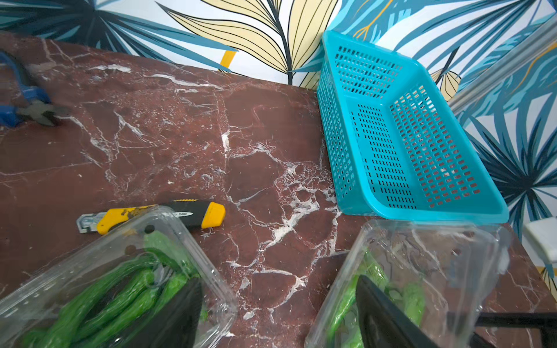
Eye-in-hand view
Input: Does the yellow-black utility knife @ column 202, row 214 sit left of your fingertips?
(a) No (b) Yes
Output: b
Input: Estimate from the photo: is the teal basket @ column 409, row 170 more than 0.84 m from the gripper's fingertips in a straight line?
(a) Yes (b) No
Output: b
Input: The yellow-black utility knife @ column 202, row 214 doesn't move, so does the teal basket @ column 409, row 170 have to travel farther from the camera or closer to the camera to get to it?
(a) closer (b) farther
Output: a
